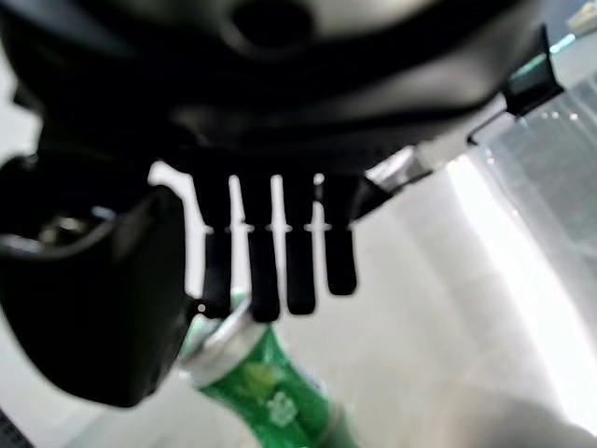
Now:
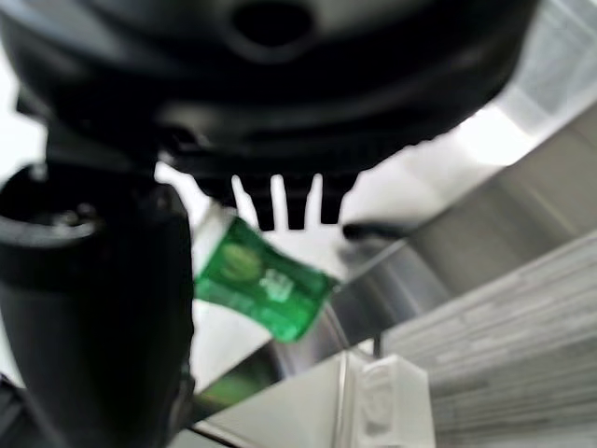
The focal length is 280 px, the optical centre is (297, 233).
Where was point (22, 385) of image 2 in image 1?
out of view
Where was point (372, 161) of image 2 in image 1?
on the gripper
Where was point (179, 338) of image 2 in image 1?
on the gripper
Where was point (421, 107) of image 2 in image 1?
on the gripper
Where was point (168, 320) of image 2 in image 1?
on the gripper
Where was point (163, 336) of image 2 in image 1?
on the gripper
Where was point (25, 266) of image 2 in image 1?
on the gripper
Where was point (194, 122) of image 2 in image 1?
on the gripper
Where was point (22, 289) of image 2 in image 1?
on the gripper
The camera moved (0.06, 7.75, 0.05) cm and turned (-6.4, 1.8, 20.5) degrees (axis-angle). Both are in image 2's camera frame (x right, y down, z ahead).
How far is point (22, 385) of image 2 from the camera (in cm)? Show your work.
Same point in image 1: out of view, so can't triangulate
Estimated depth ≈ 6.2 cm
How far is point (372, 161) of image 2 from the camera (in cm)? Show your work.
Same point in image 1: it moves with the camera, so can't triangulate
Estimated depth ≈ 8.5 cm
